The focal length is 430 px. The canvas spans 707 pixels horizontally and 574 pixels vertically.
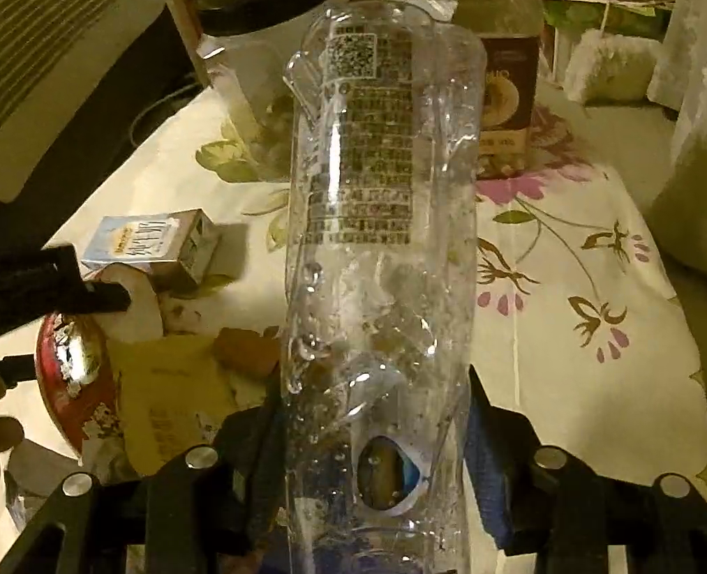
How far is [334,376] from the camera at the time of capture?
0.322ft

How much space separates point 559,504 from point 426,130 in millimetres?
86

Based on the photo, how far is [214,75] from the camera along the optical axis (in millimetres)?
258

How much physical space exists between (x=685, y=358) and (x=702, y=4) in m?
0.59

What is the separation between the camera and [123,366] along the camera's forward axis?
0.22 m

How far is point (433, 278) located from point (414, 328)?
0.01 m

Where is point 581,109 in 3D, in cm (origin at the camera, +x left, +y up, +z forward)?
(-43.7, 34.3, 69.5)

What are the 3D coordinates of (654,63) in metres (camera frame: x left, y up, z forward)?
(-0.547, 0.408, 0.564)

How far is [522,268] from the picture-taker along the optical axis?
25.2cm

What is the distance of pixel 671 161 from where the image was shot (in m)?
0.55

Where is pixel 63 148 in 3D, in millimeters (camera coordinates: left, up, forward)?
(572, 262, 667)

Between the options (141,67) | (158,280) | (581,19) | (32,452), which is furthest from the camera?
(141,67)

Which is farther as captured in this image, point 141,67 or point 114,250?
point 141,67

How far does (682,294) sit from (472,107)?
21.60 inches

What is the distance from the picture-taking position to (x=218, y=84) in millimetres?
265

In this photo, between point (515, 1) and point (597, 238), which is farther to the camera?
point (597, 238)

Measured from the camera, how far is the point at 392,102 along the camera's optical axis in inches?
3.76

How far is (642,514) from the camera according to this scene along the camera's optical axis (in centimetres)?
5.9

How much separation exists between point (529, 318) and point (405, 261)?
165 millimetres

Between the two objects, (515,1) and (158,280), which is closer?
(515,1)

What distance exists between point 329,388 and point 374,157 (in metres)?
0.06

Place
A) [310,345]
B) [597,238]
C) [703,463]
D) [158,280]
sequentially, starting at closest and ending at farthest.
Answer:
[310,345]
[703,463]
[597,238]
[158,280]

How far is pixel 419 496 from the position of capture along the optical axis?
0.305 ft
